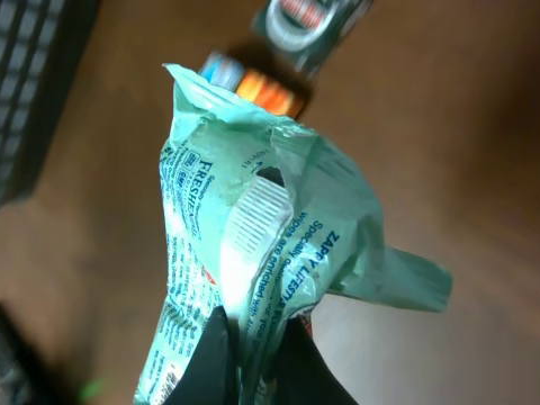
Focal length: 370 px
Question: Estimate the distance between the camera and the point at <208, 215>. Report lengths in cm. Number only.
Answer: 8.9

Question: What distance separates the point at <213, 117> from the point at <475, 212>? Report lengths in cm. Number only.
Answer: 19.6

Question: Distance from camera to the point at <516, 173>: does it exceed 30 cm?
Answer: no

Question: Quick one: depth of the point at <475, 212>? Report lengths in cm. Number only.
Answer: 23.8

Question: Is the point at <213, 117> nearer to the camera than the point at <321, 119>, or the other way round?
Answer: point at <213, 117>

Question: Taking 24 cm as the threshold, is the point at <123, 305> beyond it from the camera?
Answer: yes

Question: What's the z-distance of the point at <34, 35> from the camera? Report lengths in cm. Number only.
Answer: 38.0

